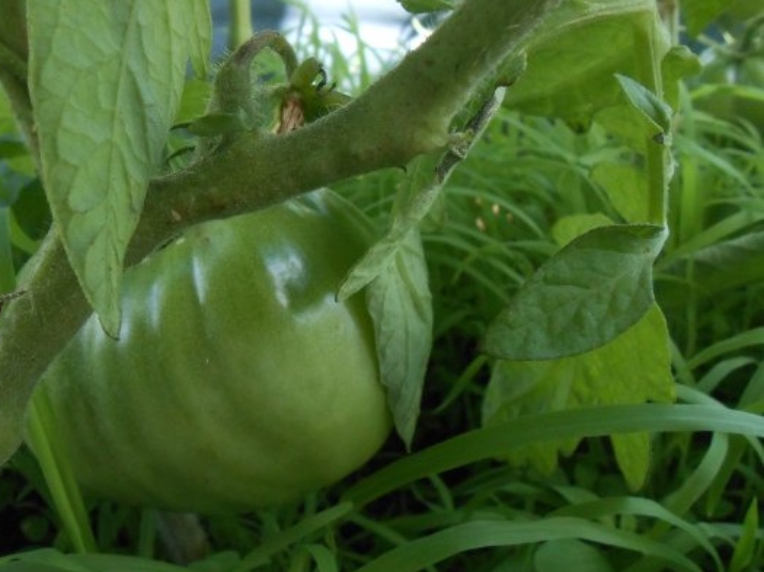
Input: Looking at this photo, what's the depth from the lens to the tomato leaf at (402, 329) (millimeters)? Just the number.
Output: 384
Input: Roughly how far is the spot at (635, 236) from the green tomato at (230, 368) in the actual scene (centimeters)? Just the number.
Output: 9.0
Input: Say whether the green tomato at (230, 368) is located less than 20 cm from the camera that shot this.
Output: No.
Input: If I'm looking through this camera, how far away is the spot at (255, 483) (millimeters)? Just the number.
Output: 392
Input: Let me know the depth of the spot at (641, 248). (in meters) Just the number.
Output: 0.334
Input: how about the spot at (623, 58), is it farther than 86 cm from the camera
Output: No.
